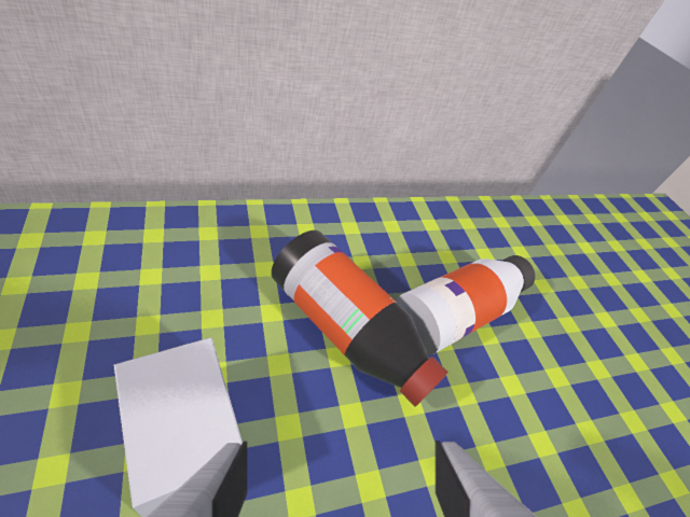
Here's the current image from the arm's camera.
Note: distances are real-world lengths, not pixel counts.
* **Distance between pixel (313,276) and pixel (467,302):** 106 millimeters
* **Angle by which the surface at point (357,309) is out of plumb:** 64 degrees
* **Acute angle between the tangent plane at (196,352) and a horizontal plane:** 0 degrees
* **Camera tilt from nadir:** 42 degrees
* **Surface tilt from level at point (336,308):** 47 degrees
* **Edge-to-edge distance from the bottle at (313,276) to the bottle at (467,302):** 6 millimeters
